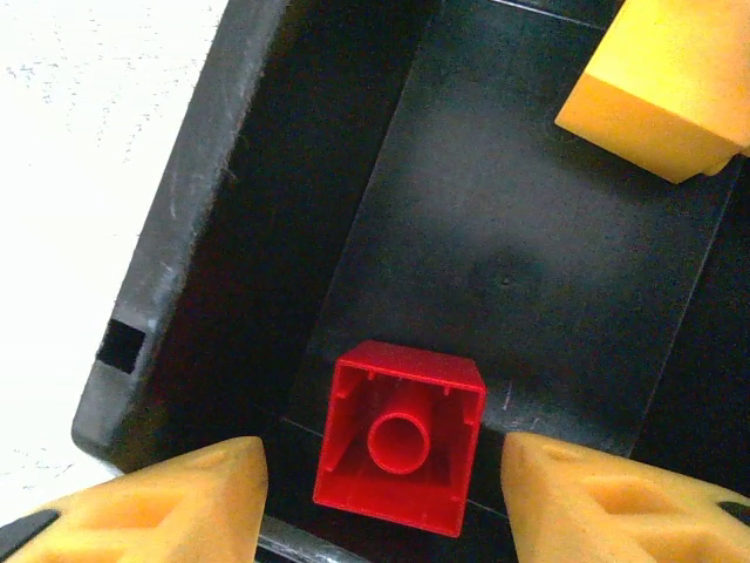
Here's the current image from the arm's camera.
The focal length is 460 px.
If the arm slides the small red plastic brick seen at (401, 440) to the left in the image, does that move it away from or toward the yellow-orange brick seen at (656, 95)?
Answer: away from
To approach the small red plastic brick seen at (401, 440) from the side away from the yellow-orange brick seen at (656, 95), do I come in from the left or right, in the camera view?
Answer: left
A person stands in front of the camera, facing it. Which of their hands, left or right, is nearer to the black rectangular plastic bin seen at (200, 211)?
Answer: right
